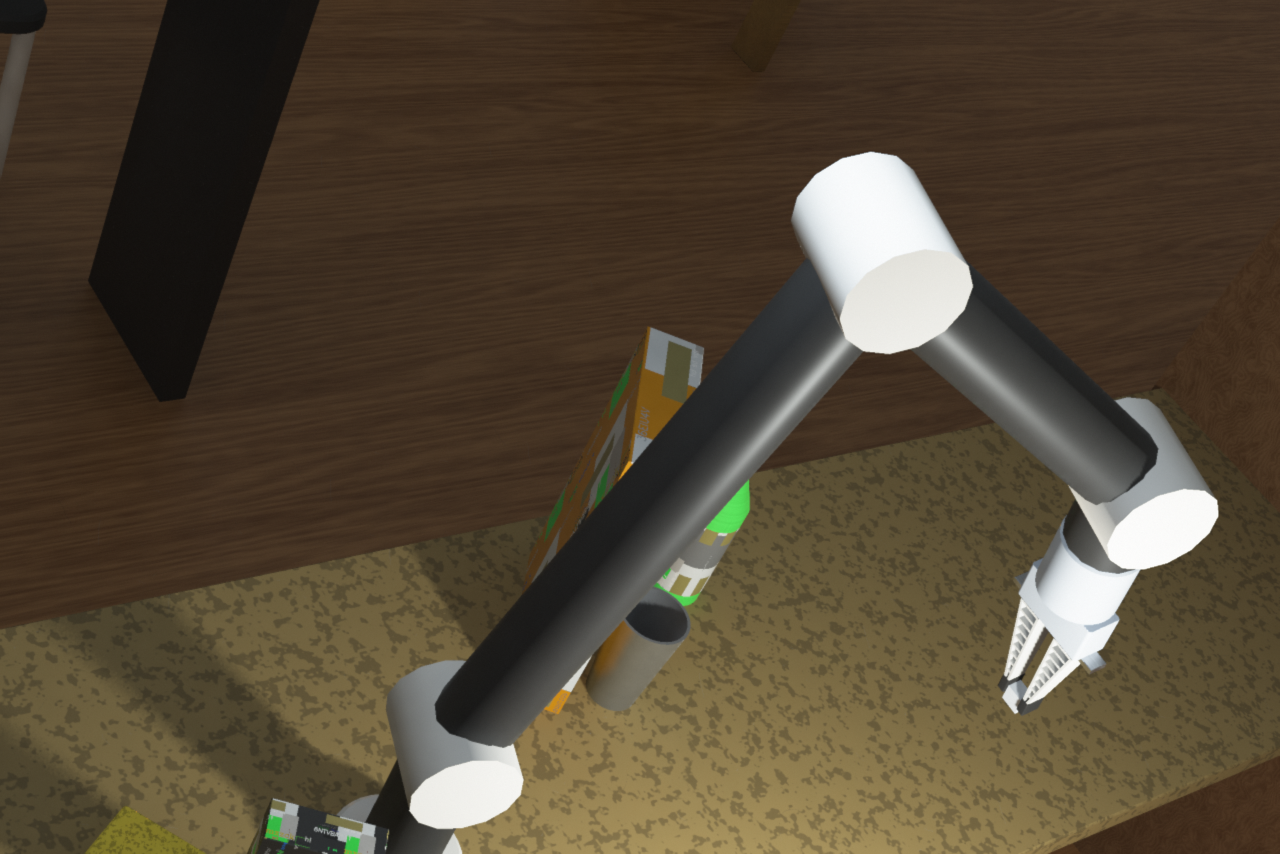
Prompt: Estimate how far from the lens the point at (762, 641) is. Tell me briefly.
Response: Maybe 6.8 ft.

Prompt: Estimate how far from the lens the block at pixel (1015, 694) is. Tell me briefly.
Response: Maybe 5.8 ft.

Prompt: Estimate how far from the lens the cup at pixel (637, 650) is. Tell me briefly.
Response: Maybe 6.1 ft.

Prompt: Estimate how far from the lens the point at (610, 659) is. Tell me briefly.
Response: Maybe 6.2 ft.

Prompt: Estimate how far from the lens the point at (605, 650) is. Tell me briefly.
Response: Maybe 6.2 ft.

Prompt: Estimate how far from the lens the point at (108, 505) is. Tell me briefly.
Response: Maybe 9.0 ft.

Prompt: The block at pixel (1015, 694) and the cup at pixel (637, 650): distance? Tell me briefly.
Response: About 1.1 ft.

